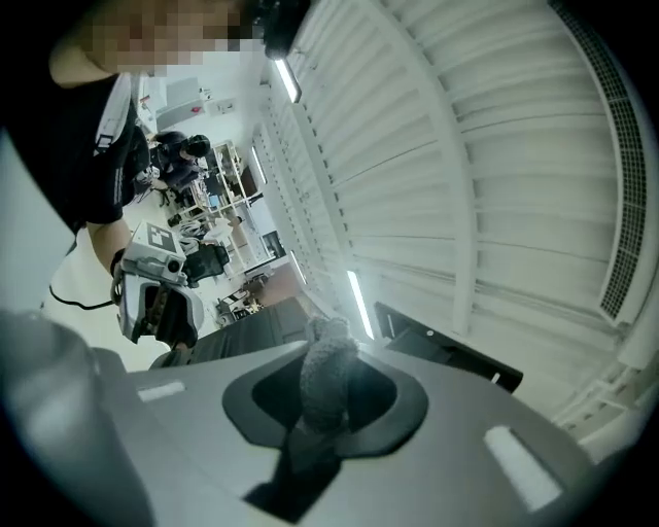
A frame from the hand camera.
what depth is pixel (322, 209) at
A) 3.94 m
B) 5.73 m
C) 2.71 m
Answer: C) 2.71 m
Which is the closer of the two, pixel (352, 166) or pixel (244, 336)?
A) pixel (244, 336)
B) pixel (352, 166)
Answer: A) pixel (244, 336)
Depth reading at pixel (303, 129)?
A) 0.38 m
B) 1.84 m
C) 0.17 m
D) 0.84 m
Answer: B) 1.84 m
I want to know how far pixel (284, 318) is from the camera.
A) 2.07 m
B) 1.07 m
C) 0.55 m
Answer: C) 0.55 m
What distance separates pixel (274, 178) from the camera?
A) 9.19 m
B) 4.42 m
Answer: B) 4.42 m
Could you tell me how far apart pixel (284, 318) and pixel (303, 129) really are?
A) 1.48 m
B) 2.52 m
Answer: B) 2.52 m
